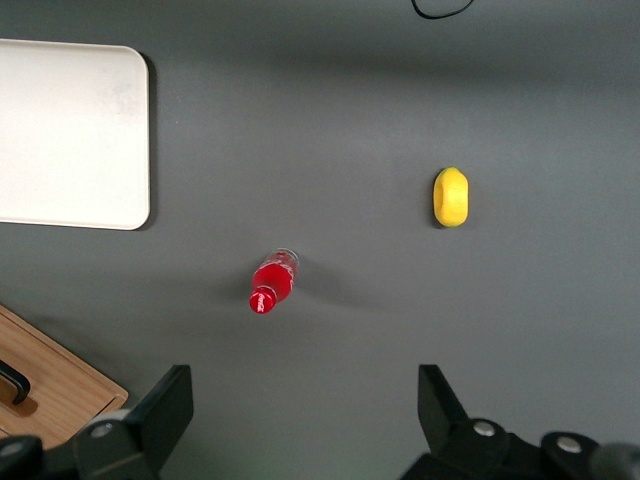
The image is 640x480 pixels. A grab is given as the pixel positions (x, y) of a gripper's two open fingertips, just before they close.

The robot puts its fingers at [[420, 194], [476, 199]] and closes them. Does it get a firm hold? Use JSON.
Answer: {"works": true}

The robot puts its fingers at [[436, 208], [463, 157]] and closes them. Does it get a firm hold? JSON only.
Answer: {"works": false, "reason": "finger_hits_object"}

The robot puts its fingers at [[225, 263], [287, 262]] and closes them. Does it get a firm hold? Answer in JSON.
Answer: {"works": false, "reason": "misses"}

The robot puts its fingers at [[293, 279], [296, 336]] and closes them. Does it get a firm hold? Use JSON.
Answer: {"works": false, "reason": "misses"}

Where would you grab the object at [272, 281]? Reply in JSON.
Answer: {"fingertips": [[242, 284], [293, 298]]}

